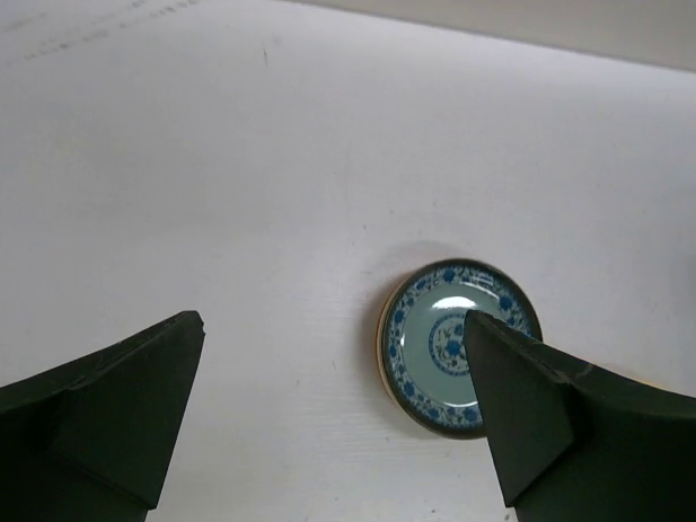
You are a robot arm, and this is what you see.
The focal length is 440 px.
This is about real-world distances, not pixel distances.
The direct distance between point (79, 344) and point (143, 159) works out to 16.0 cm.
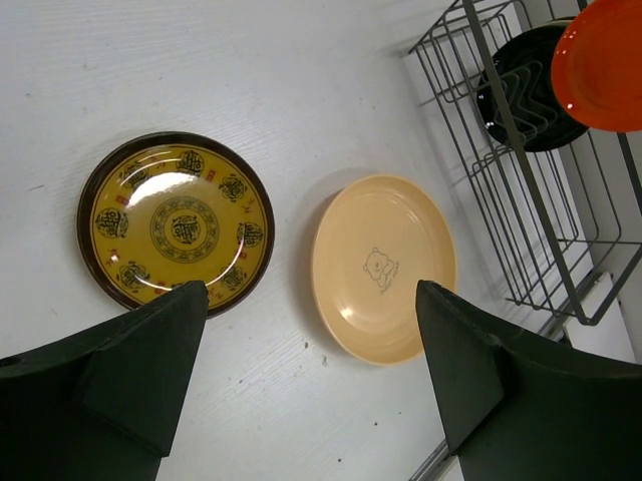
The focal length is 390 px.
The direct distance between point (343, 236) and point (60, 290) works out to 24.5 cm.
